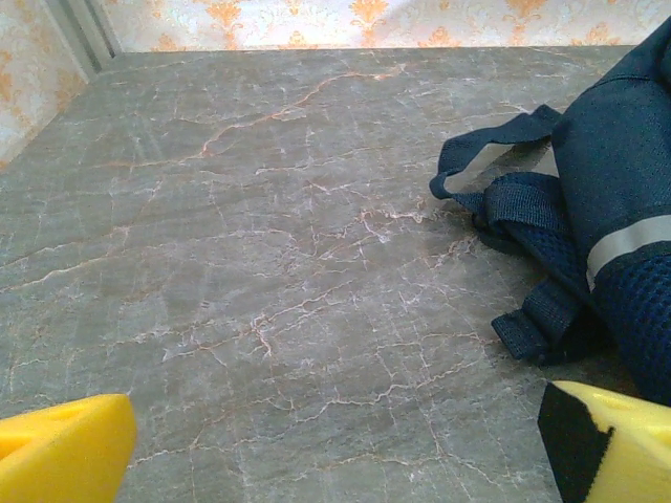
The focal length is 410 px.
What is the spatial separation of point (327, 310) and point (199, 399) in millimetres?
69

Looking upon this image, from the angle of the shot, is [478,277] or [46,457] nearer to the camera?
[46,457]

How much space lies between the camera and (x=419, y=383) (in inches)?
6.84

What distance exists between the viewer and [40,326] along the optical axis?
207 mm

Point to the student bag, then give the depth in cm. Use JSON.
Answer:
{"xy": [630, 178], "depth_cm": 15.1}

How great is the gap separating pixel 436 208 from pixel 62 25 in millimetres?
409

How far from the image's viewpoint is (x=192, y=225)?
24.5cm

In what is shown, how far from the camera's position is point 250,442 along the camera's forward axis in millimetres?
164

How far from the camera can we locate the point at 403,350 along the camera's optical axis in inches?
7.24

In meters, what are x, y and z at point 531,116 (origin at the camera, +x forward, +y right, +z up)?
(0.276, 0.135, 0.092)

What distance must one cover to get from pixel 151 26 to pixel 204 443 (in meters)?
0.426

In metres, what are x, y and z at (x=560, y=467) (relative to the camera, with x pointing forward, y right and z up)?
(0.086, 0.049, -0.045)

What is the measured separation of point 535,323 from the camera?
0.170 m

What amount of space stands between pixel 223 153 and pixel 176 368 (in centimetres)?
16.0

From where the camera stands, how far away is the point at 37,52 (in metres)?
0.376

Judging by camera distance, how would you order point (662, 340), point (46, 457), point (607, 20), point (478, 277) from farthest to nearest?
point (607, 20)
point (478, 277)
point (662, 340)
point (46, 457)

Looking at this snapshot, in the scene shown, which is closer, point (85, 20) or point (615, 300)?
point (615, 300)

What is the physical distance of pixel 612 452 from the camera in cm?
7.0
